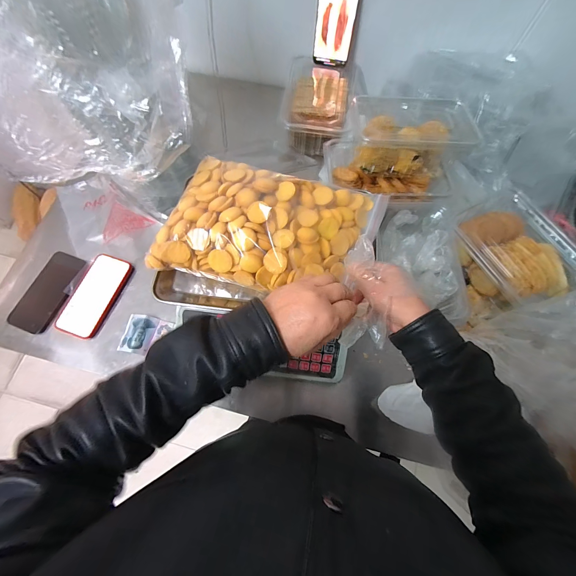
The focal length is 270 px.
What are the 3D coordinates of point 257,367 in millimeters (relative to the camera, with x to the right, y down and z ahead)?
(-26, 68, 233)

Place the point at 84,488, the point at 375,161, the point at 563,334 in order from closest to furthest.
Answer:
the point at 84,488
the point at 563,334
the point at 375,161

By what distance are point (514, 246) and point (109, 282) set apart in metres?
0.76

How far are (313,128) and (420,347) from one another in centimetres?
49.6

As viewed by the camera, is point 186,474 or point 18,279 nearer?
point 186,474

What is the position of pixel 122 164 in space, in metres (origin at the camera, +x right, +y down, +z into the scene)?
(-0.232, -0.174, 0.384)

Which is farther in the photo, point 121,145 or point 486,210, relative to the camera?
point 486,210

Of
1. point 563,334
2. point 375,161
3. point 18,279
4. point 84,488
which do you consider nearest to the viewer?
point 84,488

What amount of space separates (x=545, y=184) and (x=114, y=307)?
903mm

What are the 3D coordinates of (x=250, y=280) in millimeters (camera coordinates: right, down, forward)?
(-48, -10, 358)

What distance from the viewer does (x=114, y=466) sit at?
0.675ft

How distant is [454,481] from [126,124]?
0.60 m

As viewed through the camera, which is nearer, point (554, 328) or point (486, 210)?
point (554, 328)

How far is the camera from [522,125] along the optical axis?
0.50m

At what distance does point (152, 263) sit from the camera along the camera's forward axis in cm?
37.4

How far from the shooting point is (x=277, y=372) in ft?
1.46

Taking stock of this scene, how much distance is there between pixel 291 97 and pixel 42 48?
0.43 m

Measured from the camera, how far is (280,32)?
0.65 m

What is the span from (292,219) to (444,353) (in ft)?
0.78

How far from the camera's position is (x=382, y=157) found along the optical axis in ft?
1.53

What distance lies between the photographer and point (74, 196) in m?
0.60

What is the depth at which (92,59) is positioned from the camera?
339mm

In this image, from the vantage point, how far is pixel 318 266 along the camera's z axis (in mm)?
370
